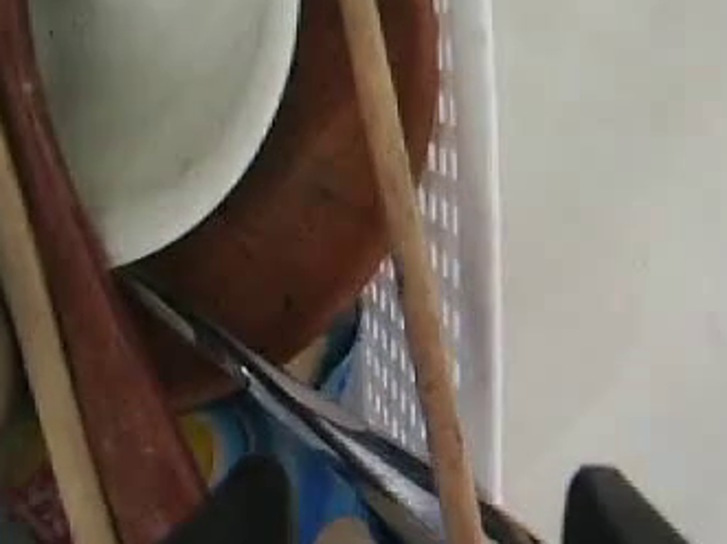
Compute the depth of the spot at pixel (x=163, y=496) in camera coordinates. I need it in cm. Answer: 15.7 centimeters
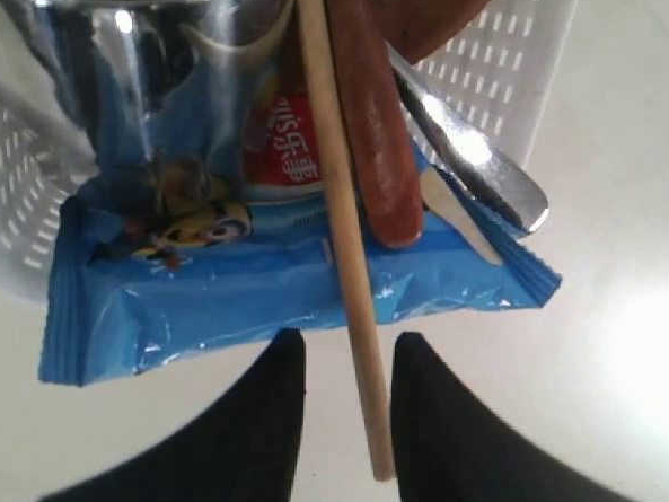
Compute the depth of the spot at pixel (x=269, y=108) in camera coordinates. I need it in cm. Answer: 15.3 centimeters
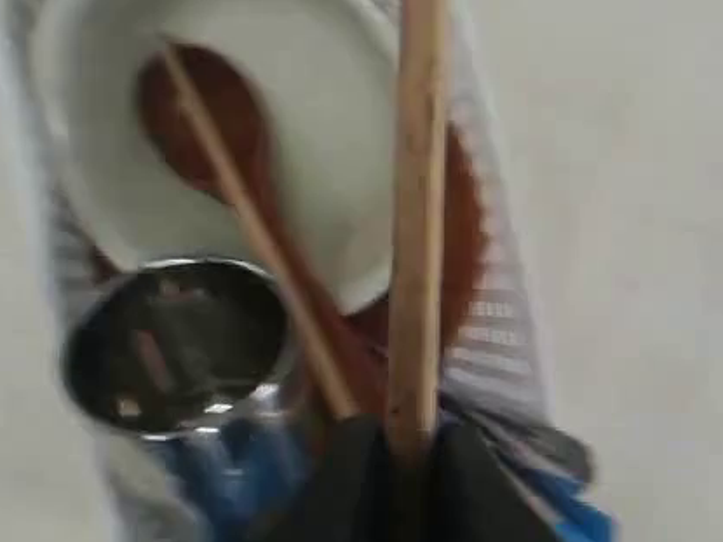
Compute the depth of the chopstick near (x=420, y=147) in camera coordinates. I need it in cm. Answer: 10.9 centimeters
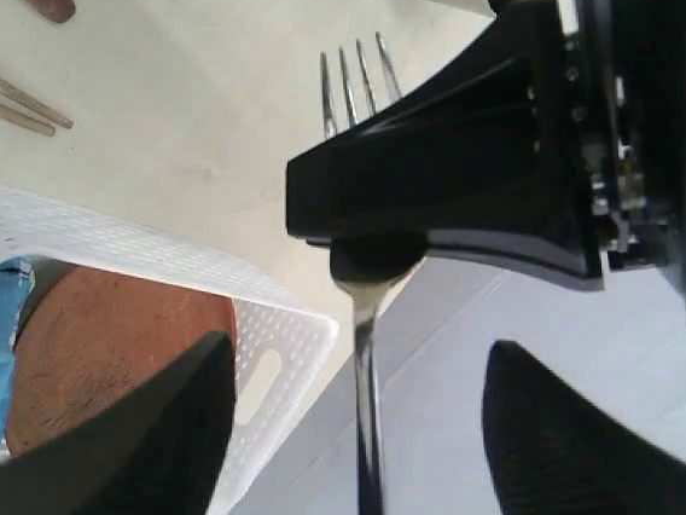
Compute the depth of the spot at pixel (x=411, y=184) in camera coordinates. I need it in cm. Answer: 13.5 centimeters
